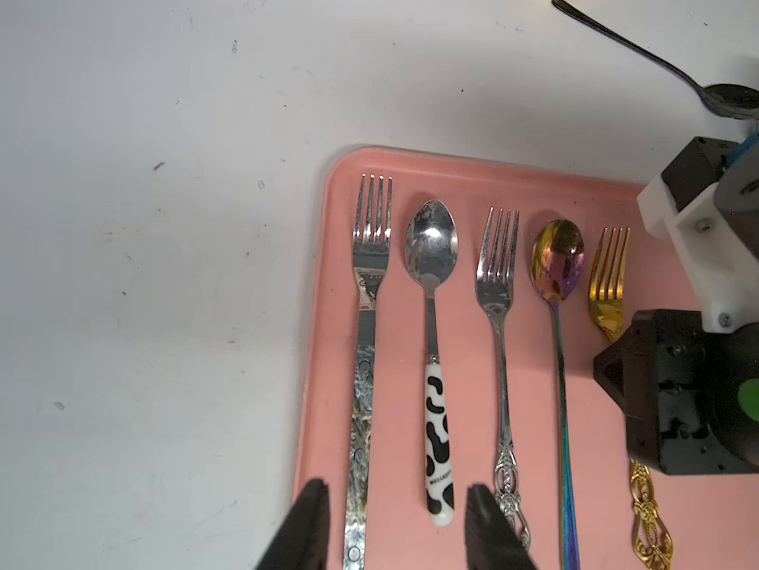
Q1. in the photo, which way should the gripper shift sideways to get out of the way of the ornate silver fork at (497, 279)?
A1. Left.

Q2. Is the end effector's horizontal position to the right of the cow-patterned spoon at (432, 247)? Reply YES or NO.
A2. NO.

